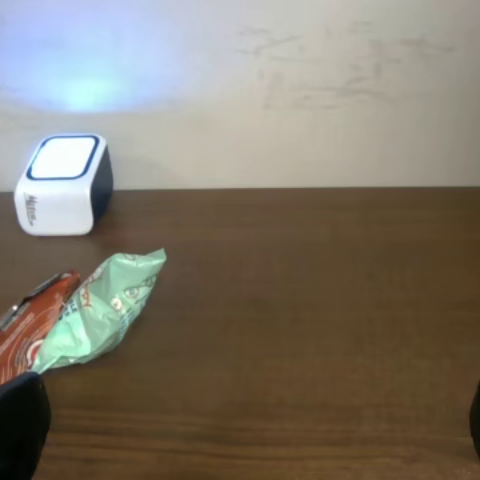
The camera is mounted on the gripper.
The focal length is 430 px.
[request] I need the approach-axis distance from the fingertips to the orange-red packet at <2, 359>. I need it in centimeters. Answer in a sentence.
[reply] The along-axis distance from the fingertips to the orange-red packet at <2, 359> works out to 18.5 cm.
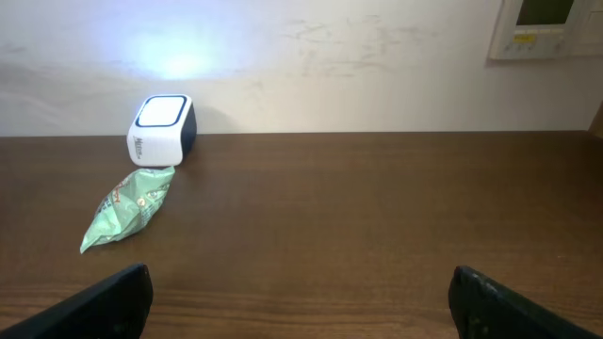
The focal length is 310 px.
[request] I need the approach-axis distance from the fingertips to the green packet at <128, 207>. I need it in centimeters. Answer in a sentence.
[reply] The along-axis distance from the fingertips to the green packet at <128, 207> works out to 22.8 cm.
